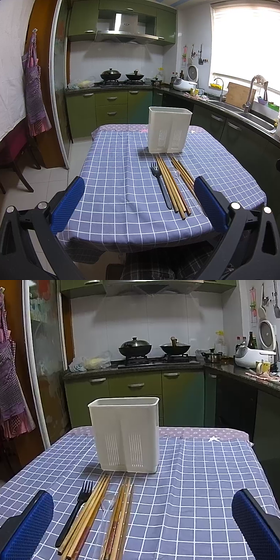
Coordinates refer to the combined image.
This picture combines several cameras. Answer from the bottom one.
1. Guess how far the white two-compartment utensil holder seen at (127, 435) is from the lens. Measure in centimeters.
That's 45.7 cm.
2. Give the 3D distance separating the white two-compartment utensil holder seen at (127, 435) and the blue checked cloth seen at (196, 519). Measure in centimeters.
My estimate is 21.8 cm.
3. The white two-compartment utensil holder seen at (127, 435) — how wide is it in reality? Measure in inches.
I'd put it at 5.6 in.
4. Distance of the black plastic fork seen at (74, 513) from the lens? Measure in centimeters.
Roughly 37.1 cm.
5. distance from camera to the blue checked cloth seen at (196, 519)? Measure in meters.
It's 0.342 m away.
